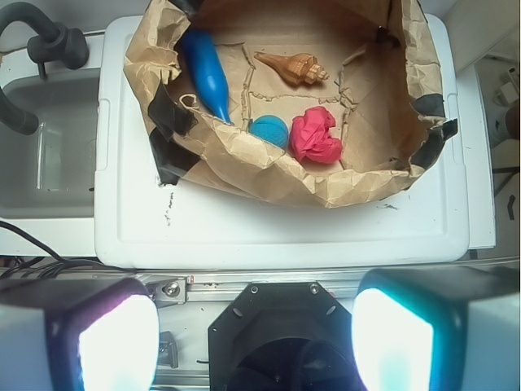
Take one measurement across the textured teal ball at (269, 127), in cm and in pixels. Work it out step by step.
Physical size ≈ 3.8 cm
Endpoints: (254, 120), (288, 137)
Size in pixels = √((288 − 254)² + (137 − 120)²) = 38 px
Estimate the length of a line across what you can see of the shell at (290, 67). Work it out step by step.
Physical size ≈ 3.1 cm
Endpoints: (290, 85), (291, 56)
Size in pixels = √((291 − 290)² + (85 − 56)²) = 29 px
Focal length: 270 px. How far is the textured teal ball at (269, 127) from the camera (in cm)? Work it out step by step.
Depth = focal length × physical size / size in pixels = 270 × 3.8 / 38 = 27.0 cm
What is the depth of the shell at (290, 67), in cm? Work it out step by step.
Depth = focal length × physical size / size in pixels = 270 × 3.1 / 29 = 28.9 cm
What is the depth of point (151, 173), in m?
0.289
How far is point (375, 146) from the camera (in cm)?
29.1
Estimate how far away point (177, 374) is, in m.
0.271
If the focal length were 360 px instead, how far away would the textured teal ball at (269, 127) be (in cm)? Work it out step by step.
Depth = focal length × physical size / size in pixels = 360 × 3.8 / 38 = 36.0 cm
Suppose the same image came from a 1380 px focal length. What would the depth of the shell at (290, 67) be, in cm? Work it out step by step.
Depth = focal length × physical size / size in pixels = 1380 × 3.1 / 29 = 147.5 cm
